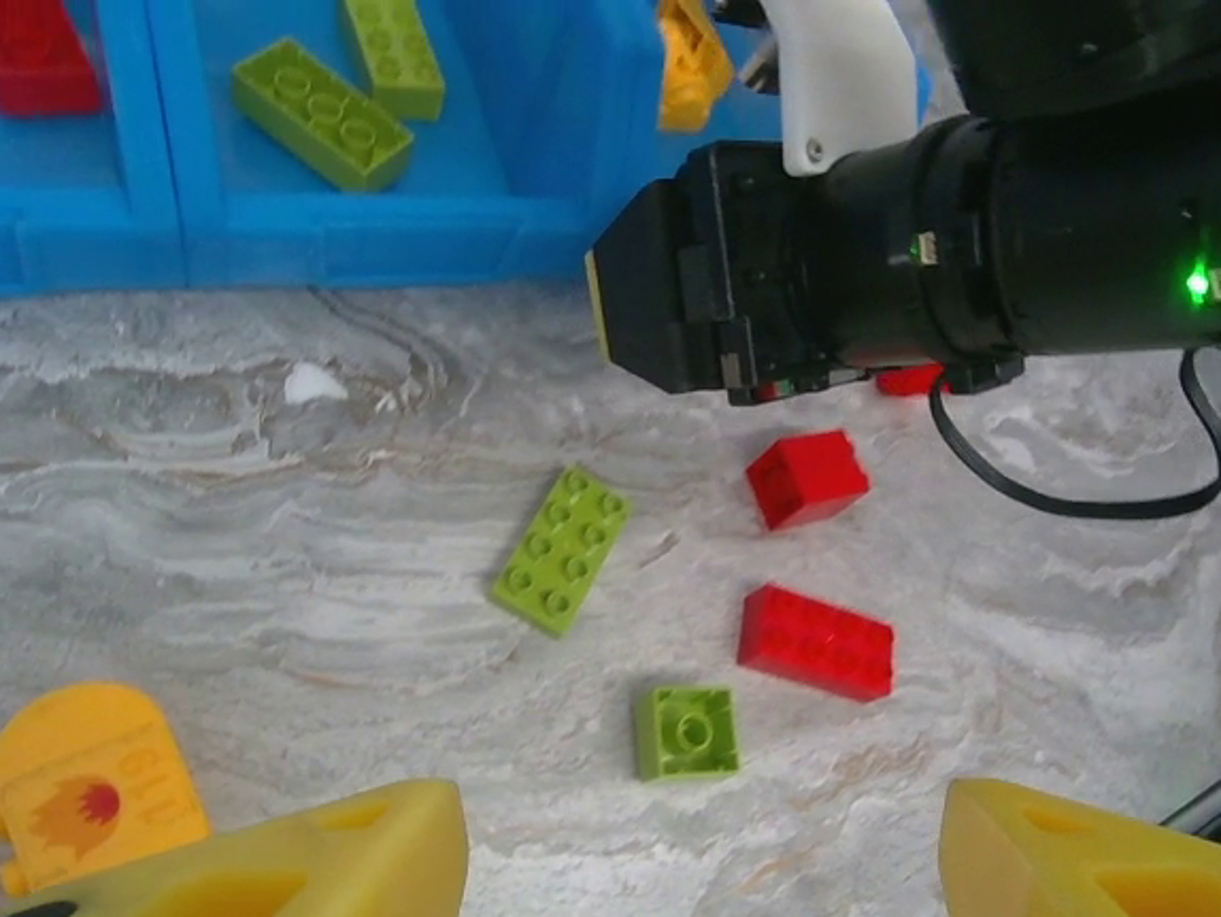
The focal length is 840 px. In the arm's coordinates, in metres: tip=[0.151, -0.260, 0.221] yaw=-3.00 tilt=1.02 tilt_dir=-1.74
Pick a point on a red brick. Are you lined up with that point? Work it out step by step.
Red brick: pixel (813, 641)
Where the gripper would land, going straight down: (405, 910)
Offset right in the image ≈ 0.141 m
Offset up in the image ≈ 0.102 m
Image right, in the arm's axes = (cos(yaw), sin(yaw)) = (cos(-3.00), sin(-3.00)) = (-0.990, -0.141)
Image up, in the arm's axes = (-sin(yaw), cos(yaw)) = (0.141, -0.990)
Move = offset right × image right + offset up × image up = 0.141 × (-0.990, -0.141) + 0.102 × (0.141, -0.990) = (-0.125, -0.121) m
Target = tip + move = (0.151, -0.260) + (-0.125, -0.121) = (0.026, -0.381) m
Length of the move = √((-0.125)² + (-0.121)²) = 0.174 m
Lined up (within 0.02 m)? 0.174 ≥ 0.02, so no
